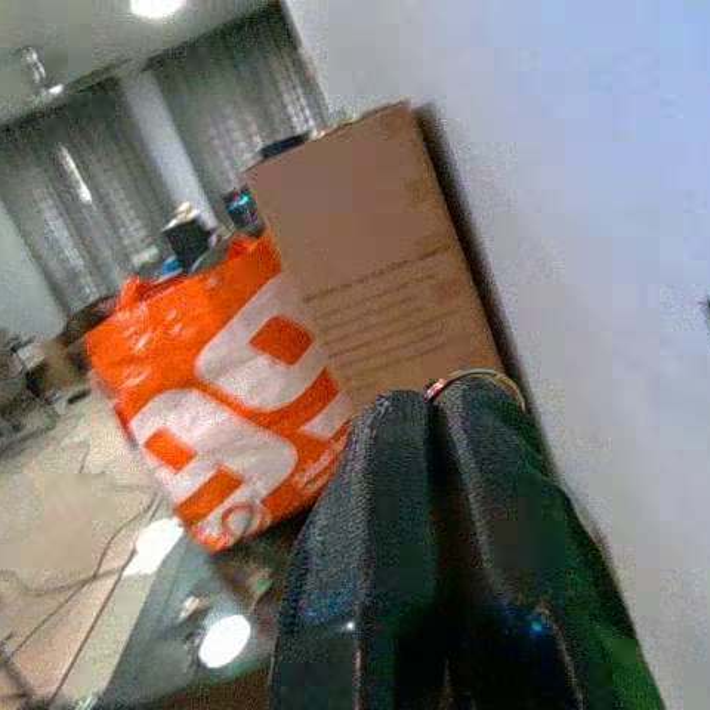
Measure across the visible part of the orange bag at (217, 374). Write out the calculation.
True size ≈ 30.0 cm
Opposite edges: (169, 281), (290, 512)
Apparent size = sqrt((290 - 169)^2 + (512 - 281)^2) = 261 px
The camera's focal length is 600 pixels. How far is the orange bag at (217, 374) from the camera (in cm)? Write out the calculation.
Distance from the camera = focal length * true size / apparent size = 600 * 30.0 / 261 = 69.0 cm
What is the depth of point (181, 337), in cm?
66.2
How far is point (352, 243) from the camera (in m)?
0.55
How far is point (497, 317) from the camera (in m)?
0.59
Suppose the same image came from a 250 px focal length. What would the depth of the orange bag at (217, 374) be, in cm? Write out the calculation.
Distance from the camera = focal length * true size / apparent size = 250 * 30.0 / 261 = 28.7 cm
